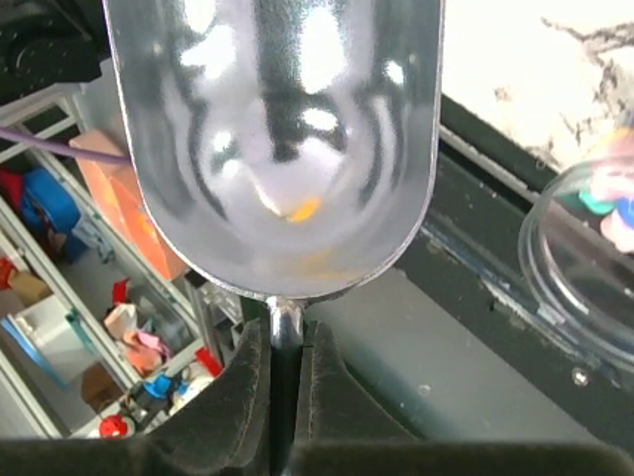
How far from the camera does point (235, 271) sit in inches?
4.58

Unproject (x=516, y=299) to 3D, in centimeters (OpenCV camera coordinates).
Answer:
(11.8, 3.6, 34.1)

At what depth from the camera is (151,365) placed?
82.26 inches

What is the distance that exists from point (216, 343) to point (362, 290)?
22.68 inches

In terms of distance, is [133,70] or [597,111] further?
[597,111]

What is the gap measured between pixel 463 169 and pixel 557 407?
0.174 m

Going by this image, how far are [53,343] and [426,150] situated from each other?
7.656 feet

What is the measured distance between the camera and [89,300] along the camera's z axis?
8.181ft

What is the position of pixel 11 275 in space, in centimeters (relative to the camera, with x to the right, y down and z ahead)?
(-127.1, 15.7, 239.2)

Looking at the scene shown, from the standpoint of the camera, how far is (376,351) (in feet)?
1.782

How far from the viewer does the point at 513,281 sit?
1.101 feet

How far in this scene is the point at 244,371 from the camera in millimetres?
106

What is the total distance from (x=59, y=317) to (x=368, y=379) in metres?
1.919

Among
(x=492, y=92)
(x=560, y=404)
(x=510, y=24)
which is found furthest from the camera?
(x=560, y=404)

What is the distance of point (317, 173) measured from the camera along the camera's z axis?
0.377 feet

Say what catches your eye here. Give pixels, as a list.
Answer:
- clear round dish (611, 328)

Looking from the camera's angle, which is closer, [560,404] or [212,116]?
[212,116]

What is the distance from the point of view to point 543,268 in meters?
0.269
